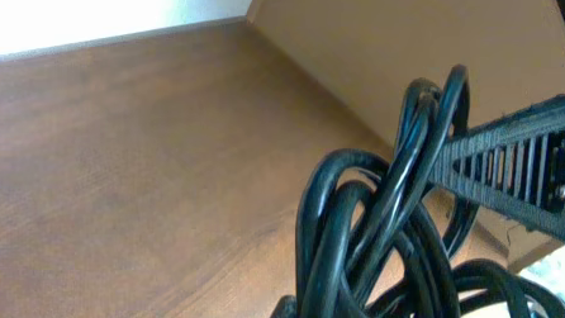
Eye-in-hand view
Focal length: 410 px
Find the depth of the spot at pixel (81,137). A rough figure will do.
Answer:
approximately 0.55 metres
what depth is the spot at pixel (203,290) at
A rough figure will do.
Answer:
approximately 0.48 metres
am i right that the spot at pixel (275,19) is further from camera than the spot at pixel (563,202)
Answer:
yes
what is distance between the spot at pixel (563,202) and the spot at pixel (203,290)
A rough figure will do.
Answer:
approximately 0.40 metres
